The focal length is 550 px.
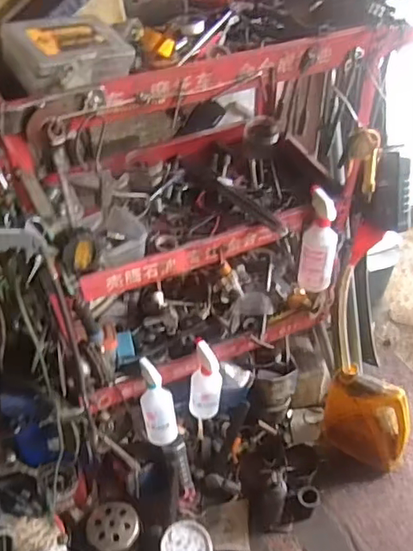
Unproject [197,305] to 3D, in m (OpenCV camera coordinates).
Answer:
(-0.022, 0.073, 1.304)

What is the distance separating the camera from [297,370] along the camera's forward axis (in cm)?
150.9

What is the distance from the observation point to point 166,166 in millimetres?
1250

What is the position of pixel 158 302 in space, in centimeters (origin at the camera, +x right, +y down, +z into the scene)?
(-11.2, 6.5, 126.9)

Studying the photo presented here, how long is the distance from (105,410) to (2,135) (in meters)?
0.649

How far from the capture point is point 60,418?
109.6cm

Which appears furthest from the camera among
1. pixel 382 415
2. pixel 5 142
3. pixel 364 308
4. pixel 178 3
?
pixel 364 308

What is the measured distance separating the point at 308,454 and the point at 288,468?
3.84 inches

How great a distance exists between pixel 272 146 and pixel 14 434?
2.865 ft

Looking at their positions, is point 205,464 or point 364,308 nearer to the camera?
point 205,464

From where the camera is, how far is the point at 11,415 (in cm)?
117.3

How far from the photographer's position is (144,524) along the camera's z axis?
1.309 meters

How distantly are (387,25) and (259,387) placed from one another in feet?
3.041

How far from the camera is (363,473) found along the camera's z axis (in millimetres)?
1431

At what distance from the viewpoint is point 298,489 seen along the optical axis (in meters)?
1.379

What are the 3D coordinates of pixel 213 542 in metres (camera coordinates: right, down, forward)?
(0.018, 0.651, 1.298)

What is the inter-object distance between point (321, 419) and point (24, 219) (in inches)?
41.08

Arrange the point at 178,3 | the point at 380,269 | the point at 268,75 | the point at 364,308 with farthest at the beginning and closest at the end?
the point at 380,269
the point at 364,308
the point at 178,3
the point at 268,75

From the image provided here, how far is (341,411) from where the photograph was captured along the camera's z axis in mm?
1396

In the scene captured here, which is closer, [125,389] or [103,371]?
[103,371]

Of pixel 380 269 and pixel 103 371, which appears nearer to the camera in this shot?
pixel 103 371

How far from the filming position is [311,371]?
60.15 inches

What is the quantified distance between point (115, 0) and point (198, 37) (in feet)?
0.544
